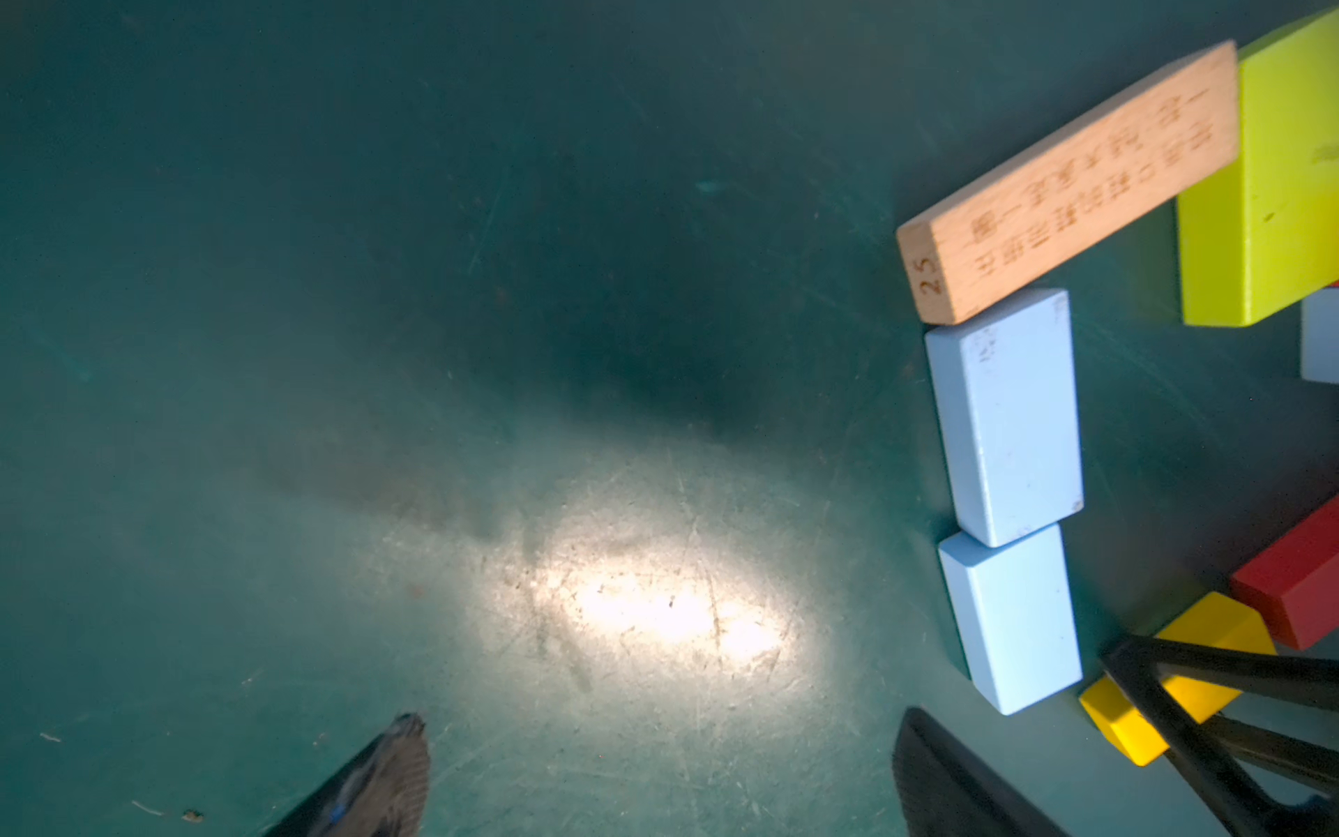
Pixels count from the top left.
Roughly how long would you say the light blue block at pixel (1001, 361) is?
A) 17 mm B) 32 mm C) 62 mm
=> C)
